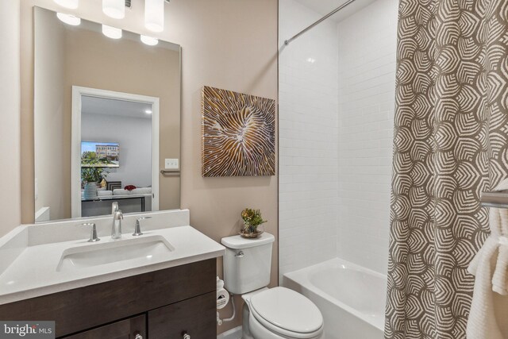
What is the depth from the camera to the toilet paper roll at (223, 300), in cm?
160.2
